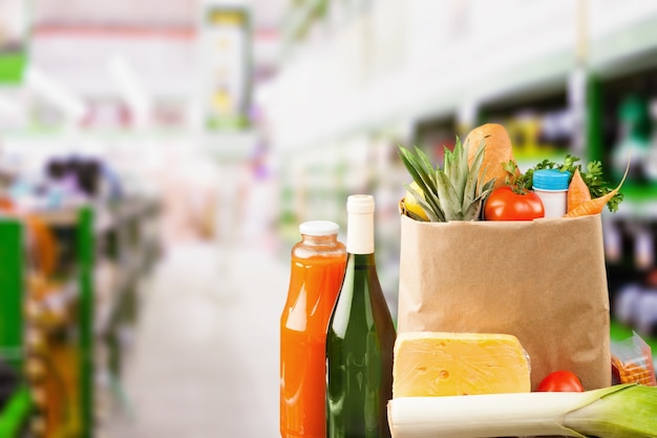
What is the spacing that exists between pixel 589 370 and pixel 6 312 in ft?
8.56

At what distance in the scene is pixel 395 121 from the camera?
13.5 feet

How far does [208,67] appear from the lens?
301 inches

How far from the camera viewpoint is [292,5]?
9492 mm

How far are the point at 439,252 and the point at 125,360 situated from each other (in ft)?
15.6

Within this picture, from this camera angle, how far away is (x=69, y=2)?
12141 millimetres

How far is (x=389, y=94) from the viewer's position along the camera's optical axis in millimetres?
4227

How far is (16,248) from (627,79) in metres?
2.48

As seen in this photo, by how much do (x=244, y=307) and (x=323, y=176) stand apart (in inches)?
63.7

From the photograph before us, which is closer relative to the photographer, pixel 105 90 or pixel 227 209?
pixel 227 209

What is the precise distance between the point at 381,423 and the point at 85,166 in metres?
3.41

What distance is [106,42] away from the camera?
1365cm

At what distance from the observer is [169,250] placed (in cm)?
1268

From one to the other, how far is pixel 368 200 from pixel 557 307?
0.90ft

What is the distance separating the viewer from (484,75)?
9.25 ft

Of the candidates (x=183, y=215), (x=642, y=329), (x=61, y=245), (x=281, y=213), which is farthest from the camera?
(x=183, y=215)

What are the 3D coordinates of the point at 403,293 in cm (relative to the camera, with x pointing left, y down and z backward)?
(-10, 10, -90)

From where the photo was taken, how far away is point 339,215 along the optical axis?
6156 mm

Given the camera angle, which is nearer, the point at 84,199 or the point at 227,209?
the point at 84,199

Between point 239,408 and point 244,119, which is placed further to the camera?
point 244,119

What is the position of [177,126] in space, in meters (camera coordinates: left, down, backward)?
(3.44, -2.11, -15.50)

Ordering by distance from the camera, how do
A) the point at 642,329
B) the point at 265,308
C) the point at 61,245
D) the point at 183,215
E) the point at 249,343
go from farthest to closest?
the point at 183,215
the point at 265,308
the point at 249,343
the point at 61,245
the point at 642,329

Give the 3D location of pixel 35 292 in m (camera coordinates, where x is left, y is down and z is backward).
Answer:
(1.27, 0.32, -2.93)
